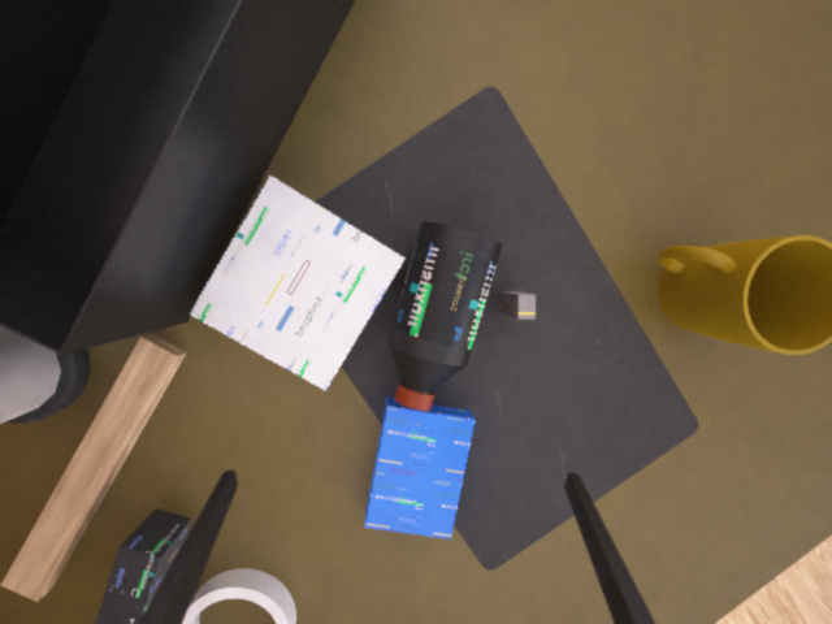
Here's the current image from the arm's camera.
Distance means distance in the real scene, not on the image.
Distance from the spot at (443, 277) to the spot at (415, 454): 15.5cm
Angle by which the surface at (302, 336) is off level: 0 deg
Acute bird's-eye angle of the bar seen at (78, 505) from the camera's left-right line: 59 deg
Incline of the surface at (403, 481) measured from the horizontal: 0 deg
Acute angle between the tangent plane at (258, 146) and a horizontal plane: 90 deg
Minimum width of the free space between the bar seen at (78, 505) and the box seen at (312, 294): 4.6cm
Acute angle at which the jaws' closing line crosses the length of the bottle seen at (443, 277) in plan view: 75 deg
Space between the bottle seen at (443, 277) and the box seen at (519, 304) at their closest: 1.7cm
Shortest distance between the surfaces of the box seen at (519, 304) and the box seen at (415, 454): 9.2cm
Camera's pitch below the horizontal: 83 deg
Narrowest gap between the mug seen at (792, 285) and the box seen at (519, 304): 11.1cm
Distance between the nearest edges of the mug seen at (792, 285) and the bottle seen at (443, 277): 12.9cm
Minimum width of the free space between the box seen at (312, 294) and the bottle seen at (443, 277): 0.5cm
